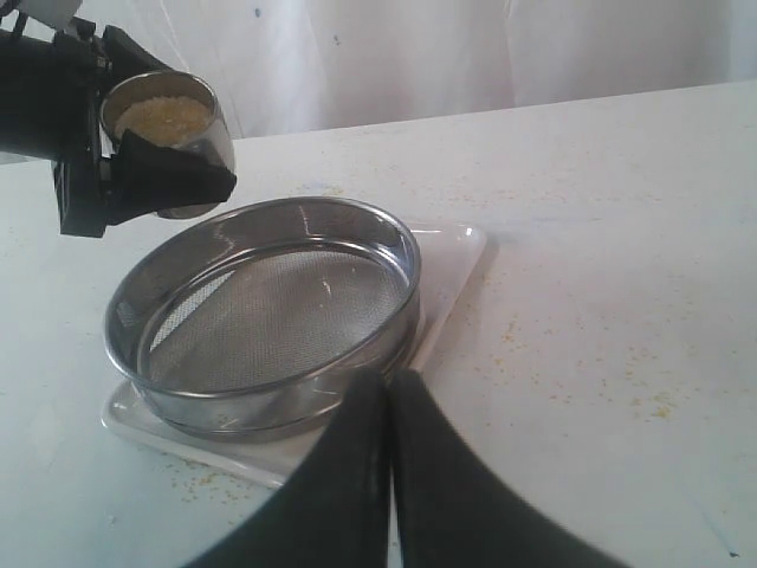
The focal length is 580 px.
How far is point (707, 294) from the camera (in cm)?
37.2
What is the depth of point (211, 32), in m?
0.793
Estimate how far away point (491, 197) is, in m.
0.525
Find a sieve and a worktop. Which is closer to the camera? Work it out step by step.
Sieve: pixel (266, 392), depth ~ 30.0 cm
Worktop: pixel (614, 296), depth ~ 38.6 cm
Comparison: 30.0 < 38.6
Answer: sieve
